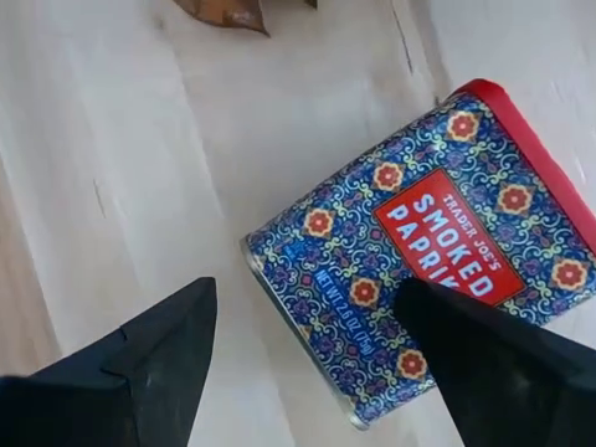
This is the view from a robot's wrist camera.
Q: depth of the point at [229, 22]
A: 0.151 m
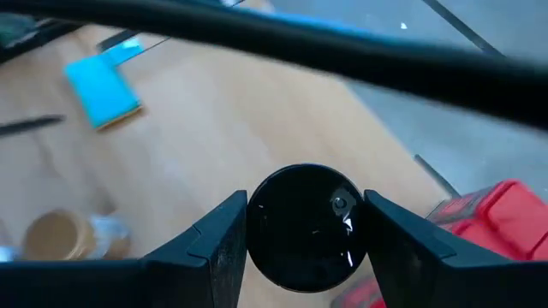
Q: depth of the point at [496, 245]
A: 0.184 m
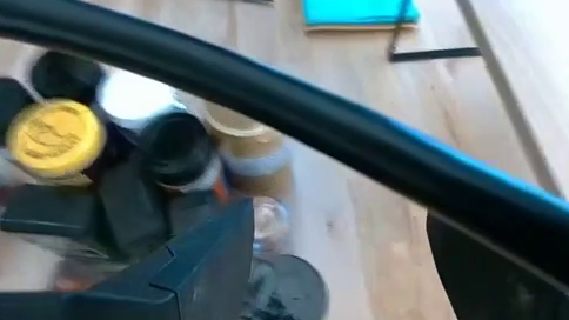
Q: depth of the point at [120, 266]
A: 0.306 m
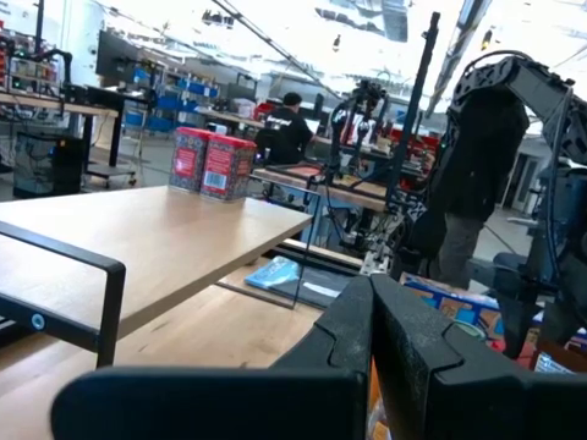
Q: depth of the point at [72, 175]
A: 3.597 m
